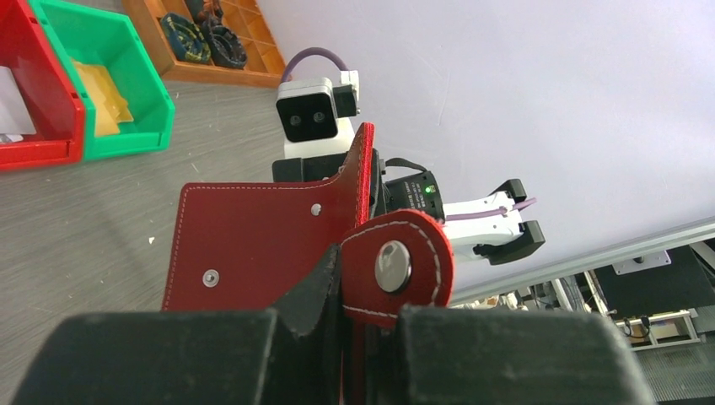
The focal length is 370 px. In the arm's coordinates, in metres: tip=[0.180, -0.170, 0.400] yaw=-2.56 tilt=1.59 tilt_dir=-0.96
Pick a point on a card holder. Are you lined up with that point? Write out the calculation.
Card holder: at (253, 245)
Where the gripper would land, going straight down: (9, 399)
Gap right in the picture ~ -0.007 m (measured in the arm's xy plane; from this camera angle, the point appears right of the landing spot)
Gap up in the picture ~ 0.022 m
Picture right, in the arm's axes = (cos(yaw), sin(yaw)) = (cos(-2.56), sin(-2.56)) = (-0.836, -0.549)
Picture up, in the arm's axes = (-sin(yaw), cos(yaw)) = (0.549, -0.836)
Move = gap right * picture right + gap up * picture up = -0.007 * (-0.836, -0.549) + 0.022 * (0.549, -0.836) = (0.018, -0.015) m
Target = tip + move = (0.180, -0.170) + (0.018, -0.015) = (0.198, -0.185) m
Distance to move = sqrt(0.018**2 + (-0.015)**2) = 0.023 m
Lined up (within 0.02 m)? 0.023 >= 0.02, so no
